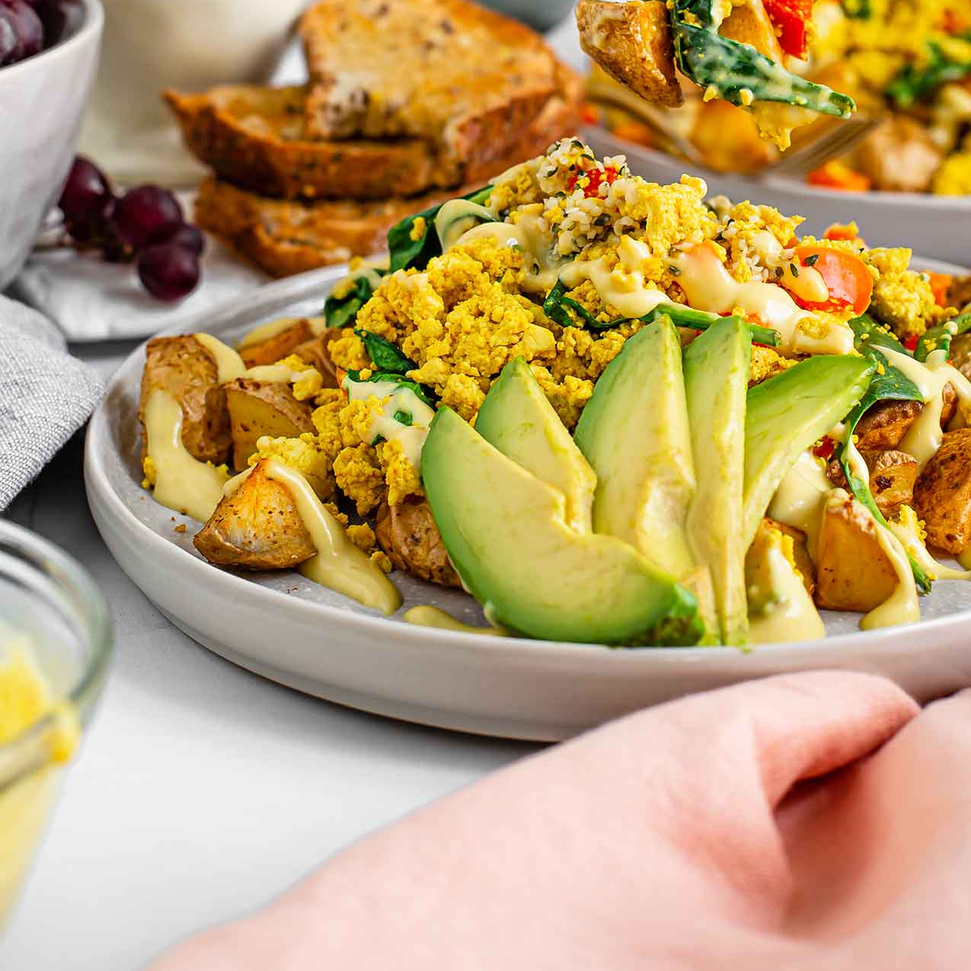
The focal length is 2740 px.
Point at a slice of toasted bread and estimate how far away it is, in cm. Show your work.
Position in the image: (344, 168)
Edge pixels: (186, 142), (573, 129)
Span in pixels = sqrt((573 - 186)**2 + (142 - 129)**2) = 387 px
Actual span ~ 11.5 cm
Distance = focal length * actual span / span in pixels = 2740 * 11.5 / 387 = 81.4 cm
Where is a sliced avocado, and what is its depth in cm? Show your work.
Position in the image: (720, 464)
Edge pixels: (714, 323), (727, 644)
Span in pixels = sqrt((727 - 714)**2 + (644 - 323)**2) = 321 px
Actual span ~ 6.7 cm
Distance = focal length * actual span / span in pixels = 2740 * 6.7 / 321 = 57.2 cm
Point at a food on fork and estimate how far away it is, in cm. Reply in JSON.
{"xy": [711, 35], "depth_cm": 63.9}
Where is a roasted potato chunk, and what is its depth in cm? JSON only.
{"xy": [957, 487], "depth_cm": 61.0}
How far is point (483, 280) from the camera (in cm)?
62.3
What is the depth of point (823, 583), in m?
0.58
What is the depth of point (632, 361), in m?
0.59
